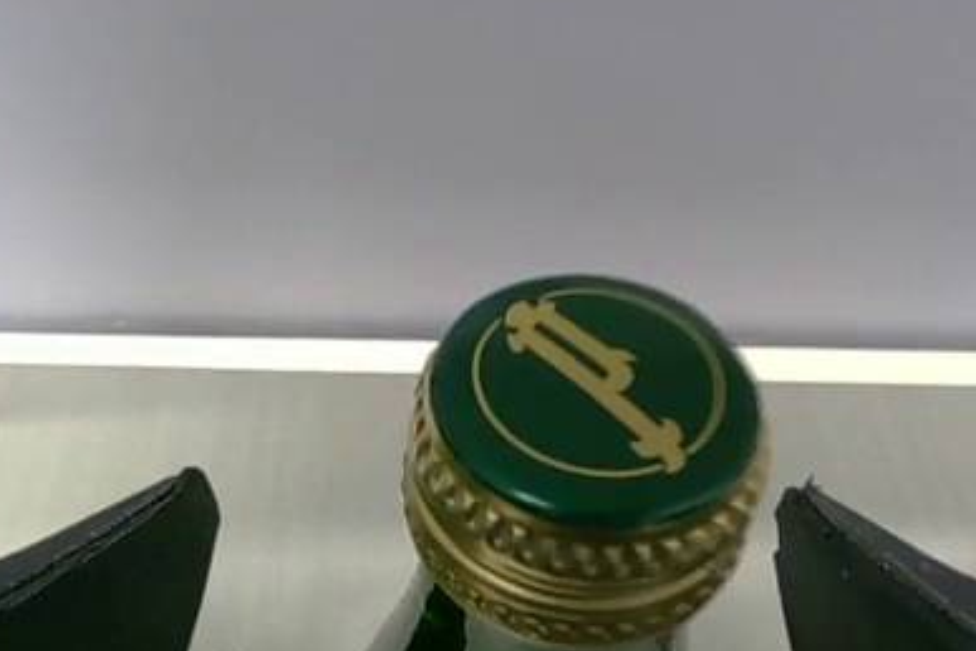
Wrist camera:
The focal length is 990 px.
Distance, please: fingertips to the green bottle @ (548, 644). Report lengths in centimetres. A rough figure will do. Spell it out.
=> Seven centimetres
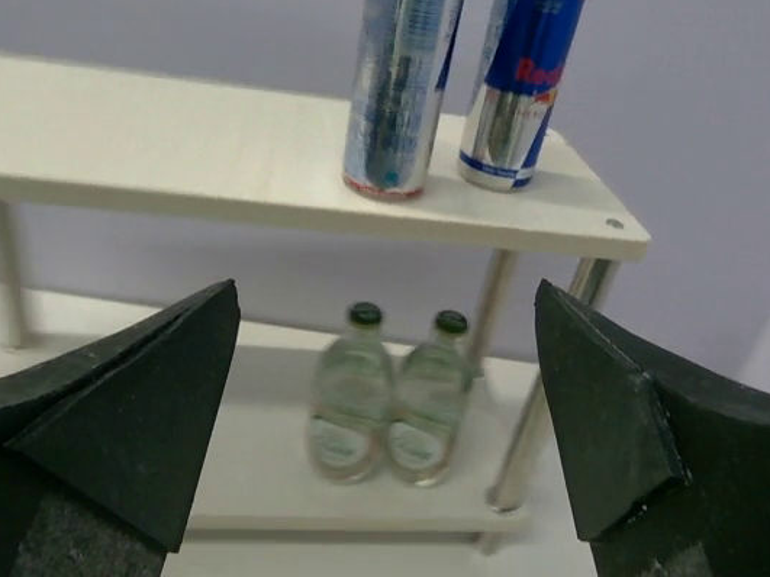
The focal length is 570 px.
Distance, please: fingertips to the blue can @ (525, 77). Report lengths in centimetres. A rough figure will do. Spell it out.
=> Twenty-four centimetres
